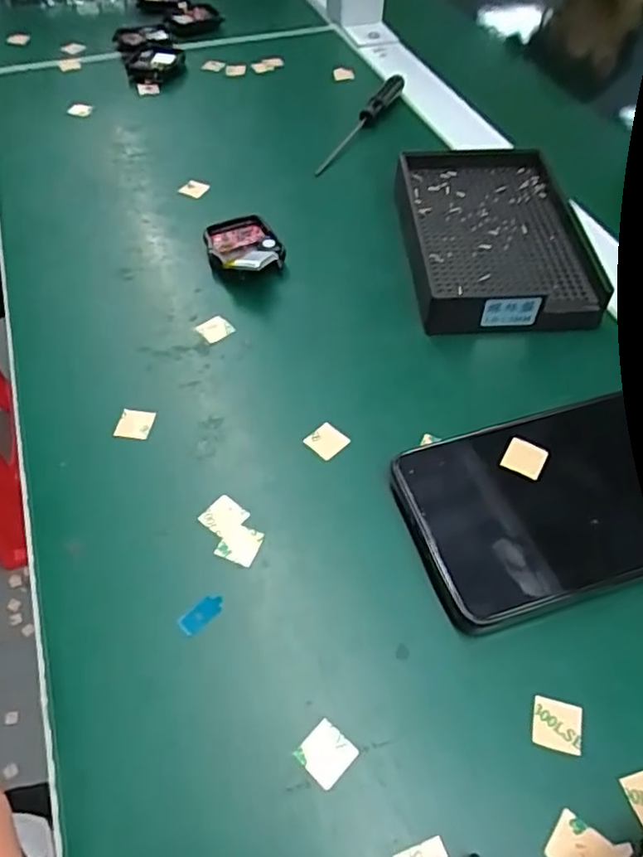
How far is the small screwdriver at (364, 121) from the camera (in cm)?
44.6
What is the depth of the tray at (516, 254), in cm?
35.4
